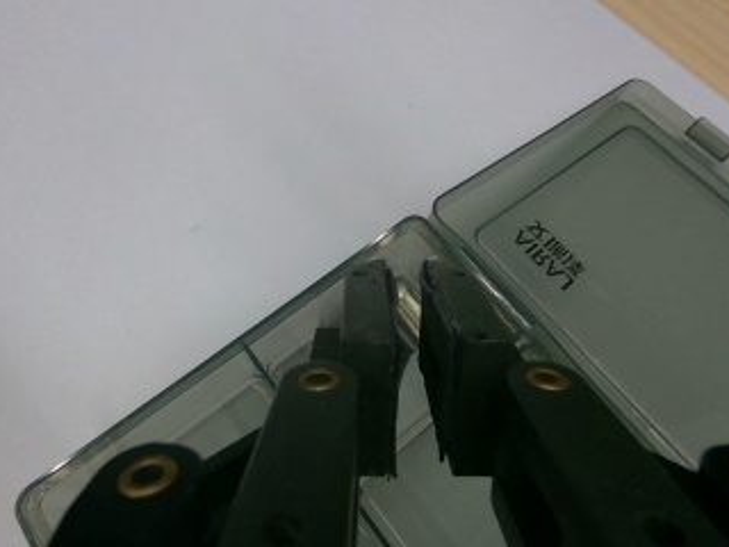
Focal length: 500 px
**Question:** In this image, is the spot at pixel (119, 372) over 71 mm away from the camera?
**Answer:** yes

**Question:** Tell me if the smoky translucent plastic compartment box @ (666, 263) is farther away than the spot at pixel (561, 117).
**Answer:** no

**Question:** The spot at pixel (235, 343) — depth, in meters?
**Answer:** 0.173 m

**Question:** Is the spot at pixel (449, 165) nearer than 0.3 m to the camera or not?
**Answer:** yes

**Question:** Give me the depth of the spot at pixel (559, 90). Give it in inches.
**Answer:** 9.0 in

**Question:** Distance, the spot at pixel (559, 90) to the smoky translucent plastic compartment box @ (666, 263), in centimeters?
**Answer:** 9.3 cm

